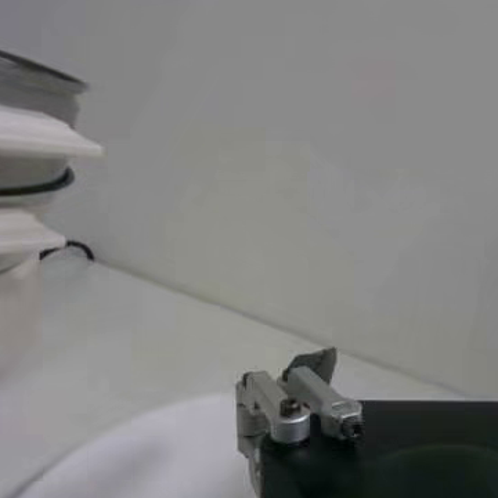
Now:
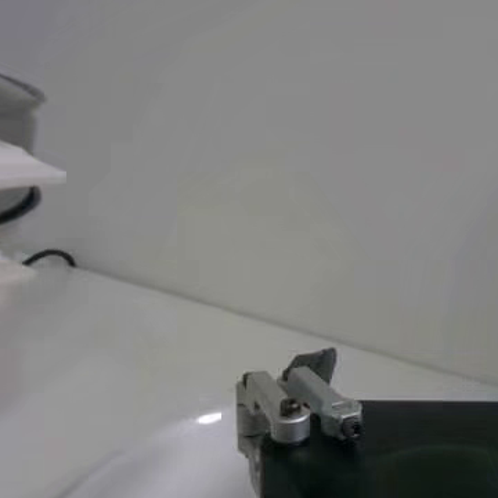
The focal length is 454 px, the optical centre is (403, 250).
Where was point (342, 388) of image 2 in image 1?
[342, 388]
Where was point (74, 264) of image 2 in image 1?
[92, 258]
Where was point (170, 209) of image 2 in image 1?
[189, 209]
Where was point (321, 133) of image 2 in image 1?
[338, 143]
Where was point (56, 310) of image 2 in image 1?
[71, 297]
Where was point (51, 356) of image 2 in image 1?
[65, 336]
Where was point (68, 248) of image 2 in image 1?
[88, 242]
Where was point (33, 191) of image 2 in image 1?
[68, 172]
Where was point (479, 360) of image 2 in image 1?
[481, 374]
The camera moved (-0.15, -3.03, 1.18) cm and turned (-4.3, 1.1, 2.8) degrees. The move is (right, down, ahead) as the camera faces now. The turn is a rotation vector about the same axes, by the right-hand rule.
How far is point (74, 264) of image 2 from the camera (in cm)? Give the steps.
Match in image 1: (92, 258)
Lens distortion: small
With the camera's turn undone = (92, 258) rotated by (4.3, -1.1, -2.8) degrees = (79, 239)
Shift in y = 239 - 264 = -25 px
Pixels from centre = 239 - 250 = -11 px
Depth = (focal length · move down - pixels from centre · move ahead) / shift = (454 · (-3.03) - (-11) · 1.18) / (-25) = (-1375.62 - (-12.98)) / (-25) = -1362.64 / (-25) = 54.5 cm
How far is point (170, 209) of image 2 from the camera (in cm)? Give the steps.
Match in image 1: (189, 209)
Lens distortion: small
With the camera's turn undone = (189, 209) rotated by (4.3, -1.1, -2.8) degrees = (174, 185)
Shift in y = 185 - 209 = -24 px
Pixels from centre = 185 - 250 = -65 px
Depth = (focal length · move down - pixels from centre · move ahead) / shift = (454 · (-3.03) - (-65) · 1.18) / (-24) = (-1375.62 - (-76.7)) / (-24) = -1298.92 / (-24) = 54.1 cm
